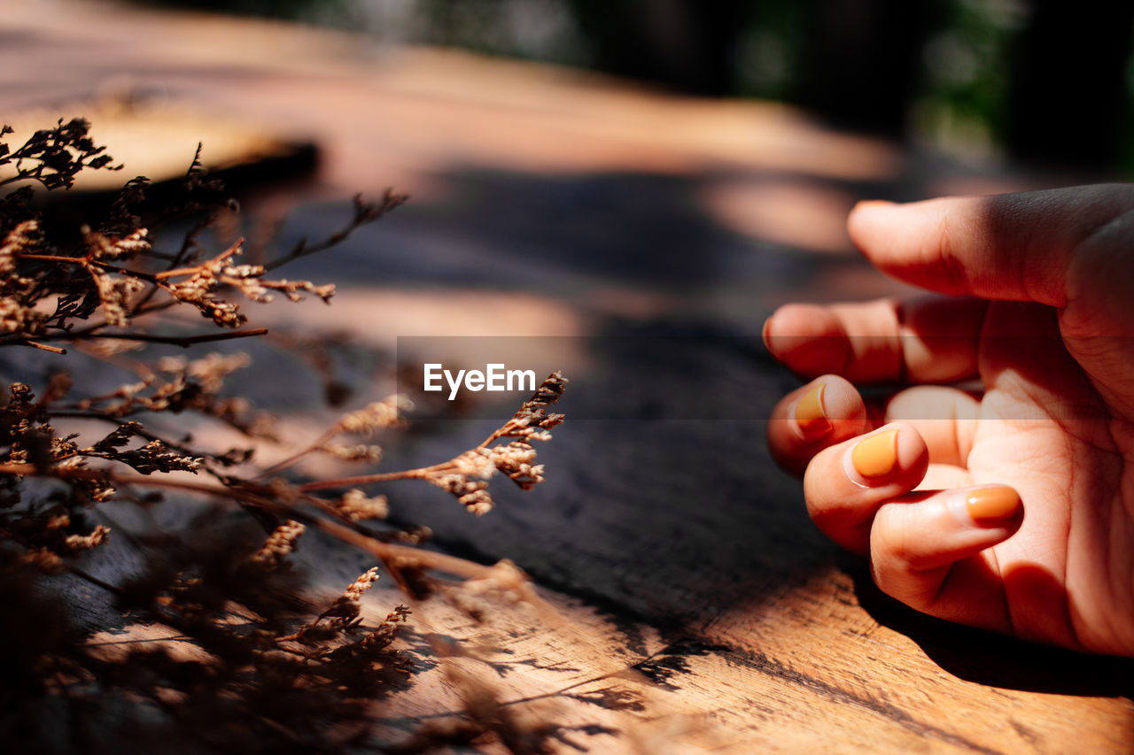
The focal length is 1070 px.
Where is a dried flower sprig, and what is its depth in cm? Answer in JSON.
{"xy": [485, 456], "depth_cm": 28.0}
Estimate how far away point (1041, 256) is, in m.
0.289
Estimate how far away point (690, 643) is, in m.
0.298
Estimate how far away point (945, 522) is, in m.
0.274
